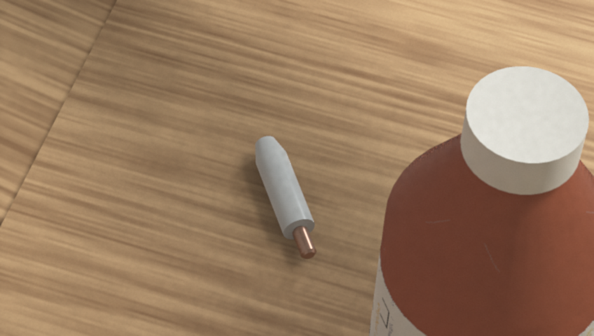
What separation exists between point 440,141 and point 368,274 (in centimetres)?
6.2

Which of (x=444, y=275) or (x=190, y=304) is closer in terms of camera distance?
(x=444, y=275)

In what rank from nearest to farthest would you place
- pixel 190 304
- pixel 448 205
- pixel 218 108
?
pixel 448 205 < pixel 190 304 < pixel 218 108

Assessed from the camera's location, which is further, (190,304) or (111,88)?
(111,88)

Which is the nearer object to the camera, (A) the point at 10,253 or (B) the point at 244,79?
(A) the point at 10,253

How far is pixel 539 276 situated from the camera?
46.7 centimetres

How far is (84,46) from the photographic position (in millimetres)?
670

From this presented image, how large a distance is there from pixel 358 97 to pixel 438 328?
18.9cm

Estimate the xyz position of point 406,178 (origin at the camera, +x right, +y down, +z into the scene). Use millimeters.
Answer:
(29, 3, 491)

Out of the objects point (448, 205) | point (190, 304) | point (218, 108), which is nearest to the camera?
point (448, 205)

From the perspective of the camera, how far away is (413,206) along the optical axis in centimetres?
48.0

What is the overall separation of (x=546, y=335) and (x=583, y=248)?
0.03m

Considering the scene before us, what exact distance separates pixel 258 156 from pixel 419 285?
163 mm

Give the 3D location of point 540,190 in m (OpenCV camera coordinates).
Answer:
(0.060, 0.005, 0.452)

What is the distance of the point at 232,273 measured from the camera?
2.008 feet

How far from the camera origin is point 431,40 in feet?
2.21

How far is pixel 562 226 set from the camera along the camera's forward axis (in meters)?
0.47

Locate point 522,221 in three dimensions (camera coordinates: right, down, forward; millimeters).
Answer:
(56, 13, 460)

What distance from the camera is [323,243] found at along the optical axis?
621 millimetres

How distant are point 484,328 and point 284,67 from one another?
0.21 meters

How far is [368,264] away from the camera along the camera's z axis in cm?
61.6

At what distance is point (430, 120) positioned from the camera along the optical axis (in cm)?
65.3

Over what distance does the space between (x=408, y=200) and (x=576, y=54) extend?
210 millimetres
